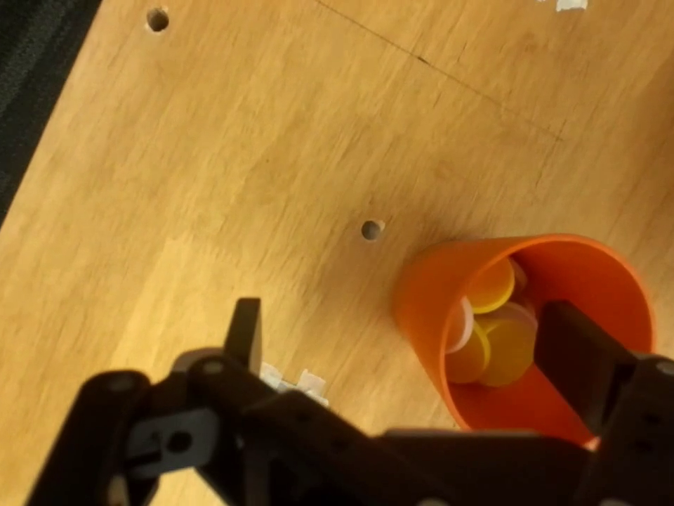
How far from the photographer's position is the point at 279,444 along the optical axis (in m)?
0.086

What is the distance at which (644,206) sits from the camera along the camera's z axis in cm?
27.5

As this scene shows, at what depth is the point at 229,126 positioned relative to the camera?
231 mm

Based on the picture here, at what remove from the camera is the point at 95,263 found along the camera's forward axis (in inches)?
8.95

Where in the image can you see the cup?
(421, 310)

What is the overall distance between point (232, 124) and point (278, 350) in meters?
0.109

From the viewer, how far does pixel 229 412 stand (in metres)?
0.099

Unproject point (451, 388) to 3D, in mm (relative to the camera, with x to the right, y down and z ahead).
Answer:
(46, 55, 212)

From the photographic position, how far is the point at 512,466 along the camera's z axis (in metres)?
0.090

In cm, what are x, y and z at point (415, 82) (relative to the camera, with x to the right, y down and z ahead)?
(3.6, -7.9, 24.4)

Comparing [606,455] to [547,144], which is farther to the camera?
[547,144]

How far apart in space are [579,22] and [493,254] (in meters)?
0.154

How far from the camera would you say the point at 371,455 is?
0.081 meters

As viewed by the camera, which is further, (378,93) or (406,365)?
(406,365)

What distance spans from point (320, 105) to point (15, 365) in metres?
0.184

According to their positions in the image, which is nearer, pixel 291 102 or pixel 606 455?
pixel 606 455

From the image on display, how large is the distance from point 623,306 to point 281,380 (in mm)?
148

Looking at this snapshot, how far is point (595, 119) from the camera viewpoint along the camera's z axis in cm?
26.4
